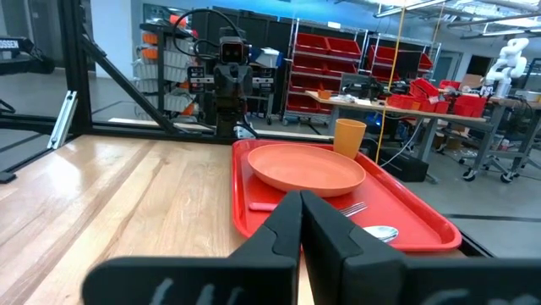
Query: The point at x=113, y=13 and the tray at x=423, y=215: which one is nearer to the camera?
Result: tray at x=423, y=215
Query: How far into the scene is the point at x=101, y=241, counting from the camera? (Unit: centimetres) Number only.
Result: 33.5
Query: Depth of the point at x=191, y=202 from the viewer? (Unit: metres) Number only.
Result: 0.445
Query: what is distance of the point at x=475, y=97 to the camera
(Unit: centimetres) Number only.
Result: 269.5
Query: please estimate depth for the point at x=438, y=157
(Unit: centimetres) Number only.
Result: 398.0
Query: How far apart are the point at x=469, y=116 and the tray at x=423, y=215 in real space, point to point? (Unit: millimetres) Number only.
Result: 2901
